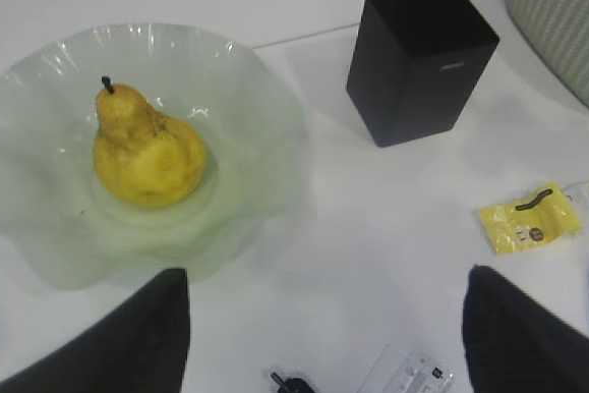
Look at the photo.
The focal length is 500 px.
**Which vertical rule-of-thirds line is the yellow pear farther from: right or left?**
right

**Which side should I shove the yellow pear from, left or right, so it slides out of the frame across the more distant side edge?**
left

